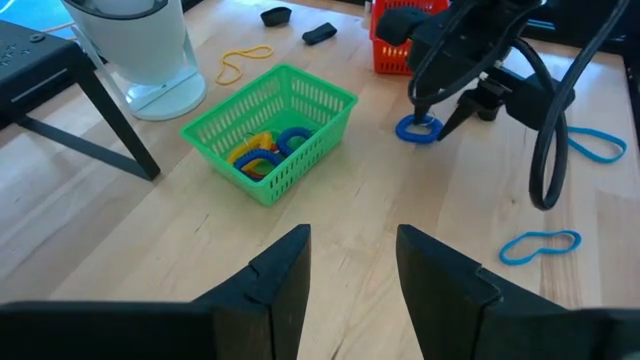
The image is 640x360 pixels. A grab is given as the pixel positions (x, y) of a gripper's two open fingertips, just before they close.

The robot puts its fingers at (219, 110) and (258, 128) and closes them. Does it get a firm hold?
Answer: Yes

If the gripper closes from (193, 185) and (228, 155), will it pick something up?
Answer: Yes

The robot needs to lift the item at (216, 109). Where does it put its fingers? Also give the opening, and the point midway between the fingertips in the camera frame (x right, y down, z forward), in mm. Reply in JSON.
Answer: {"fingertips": [[209, 194], [242, 166]], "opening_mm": 43, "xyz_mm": [-93, -3, 313]}

